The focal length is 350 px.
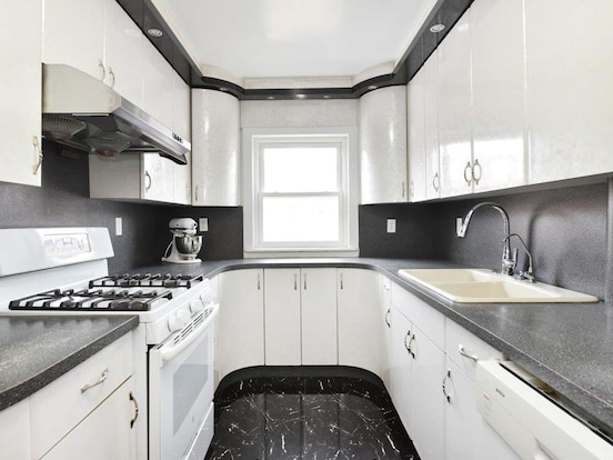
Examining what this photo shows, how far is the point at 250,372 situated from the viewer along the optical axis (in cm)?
263

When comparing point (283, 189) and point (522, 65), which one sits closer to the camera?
point (522, 65)

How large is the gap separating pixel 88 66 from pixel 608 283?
6.94ft

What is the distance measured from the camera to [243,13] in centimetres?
200

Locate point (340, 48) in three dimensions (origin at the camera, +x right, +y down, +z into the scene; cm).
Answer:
(23, -127, 242)

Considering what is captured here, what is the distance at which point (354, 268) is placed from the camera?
2.62 m

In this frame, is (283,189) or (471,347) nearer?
(471,347)

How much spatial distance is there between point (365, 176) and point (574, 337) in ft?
6.87

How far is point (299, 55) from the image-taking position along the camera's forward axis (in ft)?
8.19

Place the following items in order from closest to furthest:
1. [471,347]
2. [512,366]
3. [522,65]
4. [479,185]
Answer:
[512,366] < [471,347] < [522,65] < [479,185]

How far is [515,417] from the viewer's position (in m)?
0.72

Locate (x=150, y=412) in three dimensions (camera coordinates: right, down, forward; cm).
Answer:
(-54, 63, 117)

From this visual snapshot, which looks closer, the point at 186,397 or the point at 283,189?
the point at 186,397

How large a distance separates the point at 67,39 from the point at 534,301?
77.6 inches

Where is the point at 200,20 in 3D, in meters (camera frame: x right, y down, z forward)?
(-0.64, -1.25, 2.05)

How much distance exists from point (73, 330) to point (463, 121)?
72.7 inches

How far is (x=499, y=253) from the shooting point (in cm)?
202

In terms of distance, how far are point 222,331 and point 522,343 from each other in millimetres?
2095

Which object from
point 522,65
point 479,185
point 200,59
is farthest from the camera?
point 200,59

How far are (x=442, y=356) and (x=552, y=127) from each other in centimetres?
87

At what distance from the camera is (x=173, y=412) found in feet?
4.32

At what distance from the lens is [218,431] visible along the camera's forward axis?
6.41 feet

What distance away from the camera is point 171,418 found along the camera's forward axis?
4.24 feet
